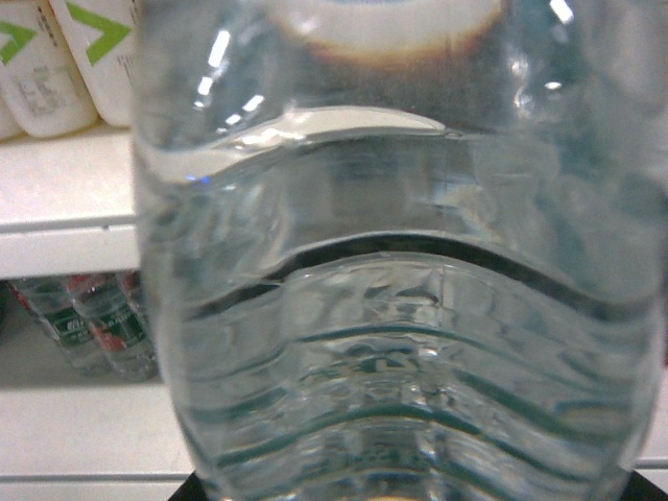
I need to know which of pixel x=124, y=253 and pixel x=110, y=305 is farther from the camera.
Pixel x=110, y=305 is farther.
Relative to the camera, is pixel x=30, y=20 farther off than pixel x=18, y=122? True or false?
False.
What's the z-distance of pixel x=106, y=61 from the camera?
I'd say 310 millimeters.
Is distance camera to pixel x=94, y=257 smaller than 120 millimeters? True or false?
False.
